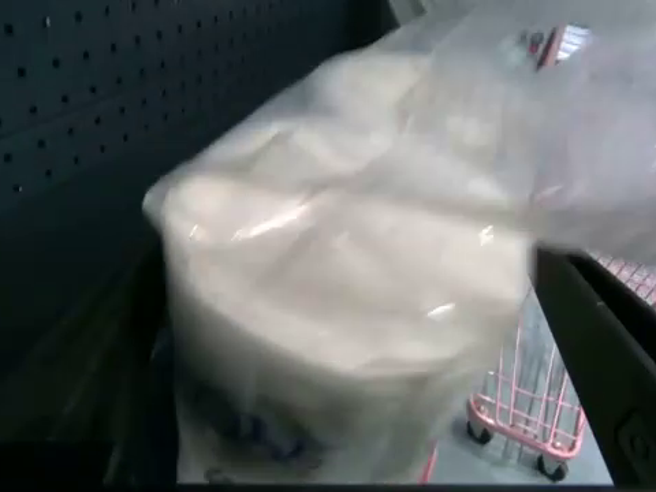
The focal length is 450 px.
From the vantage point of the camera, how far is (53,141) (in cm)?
30.6

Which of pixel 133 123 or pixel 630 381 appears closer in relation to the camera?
pixel 630 381

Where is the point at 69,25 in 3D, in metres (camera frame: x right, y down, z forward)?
(-0.172, -0.147, 0.295)

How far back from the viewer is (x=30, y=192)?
301 mm

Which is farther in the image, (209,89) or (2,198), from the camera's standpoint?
(209,89)

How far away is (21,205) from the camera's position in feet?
0.973

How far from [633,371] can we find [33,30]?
346 millimetres

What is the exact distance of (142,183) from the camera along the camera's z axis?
0.361 meters

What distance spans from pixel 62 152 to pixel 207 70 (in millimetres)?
168

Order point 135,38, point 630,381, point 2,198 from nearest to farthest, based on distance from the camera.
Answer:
point 630,381 → point 2,198 → point 135,38

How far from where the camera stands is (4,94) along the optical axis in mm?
268

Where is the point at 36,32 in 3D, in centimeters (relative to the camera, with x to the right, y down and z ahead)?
(-18.2, -13.4, 27.7)

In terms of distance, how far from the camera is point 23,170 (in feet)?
0.961

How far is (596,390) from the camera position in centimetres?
9.1

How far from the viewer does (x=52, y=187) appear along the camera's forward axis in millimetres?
314

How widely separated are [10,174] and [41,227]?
1.51 inches

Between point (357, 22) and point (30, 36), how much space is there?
510 millimetres

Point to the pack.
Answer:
[346,287]
